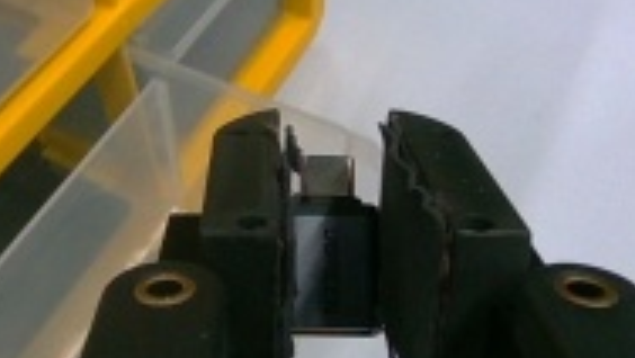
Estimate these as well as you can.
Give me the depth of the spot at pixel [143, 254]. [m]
0.29
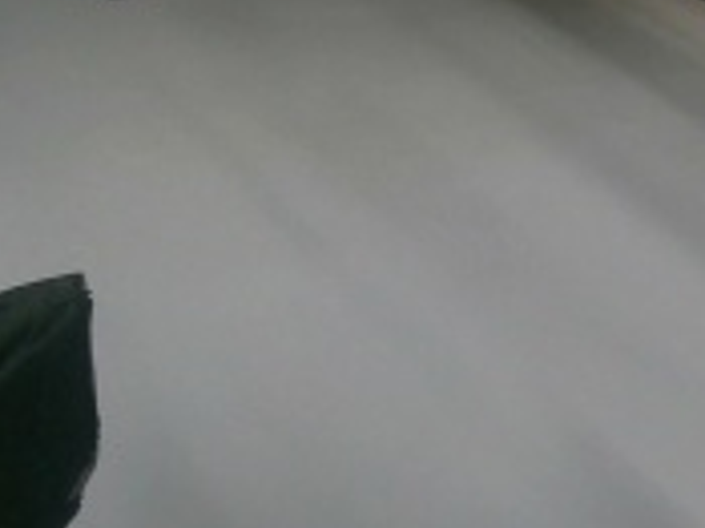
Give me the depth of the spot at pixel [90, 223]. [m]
0.20
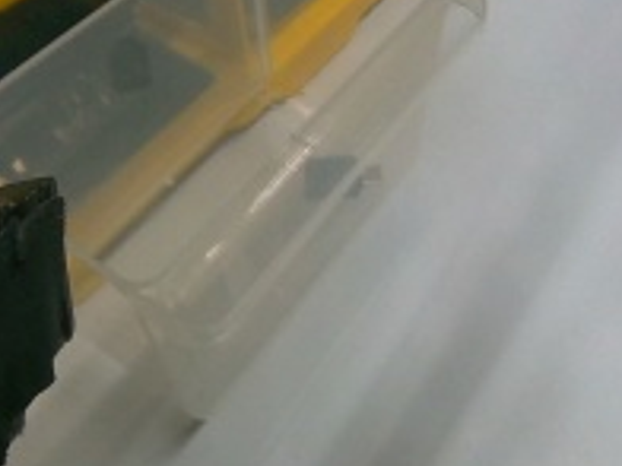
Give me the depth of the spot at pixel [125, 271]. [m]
0.24
